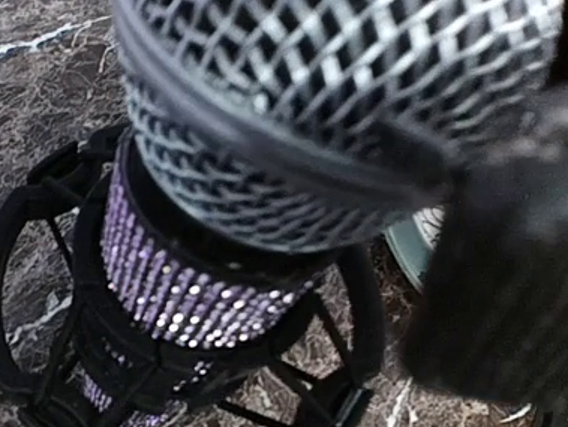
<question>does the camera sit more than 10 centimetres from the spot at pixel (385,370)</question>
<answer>Yes.</answer>
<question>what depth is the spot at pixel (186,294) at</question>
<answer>About 7.9 centimetres.</answer>
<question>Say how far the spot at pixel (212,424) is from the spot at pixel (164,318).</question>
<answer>About 22.4 centimetres.</answer>
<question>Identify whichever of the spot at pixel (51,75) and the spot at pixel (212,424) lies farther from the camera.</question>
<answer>The spot at pixel (51,75).</answer>
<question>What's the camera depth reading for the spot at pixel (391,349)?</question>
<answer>About 35.6 centimetres.</answer>
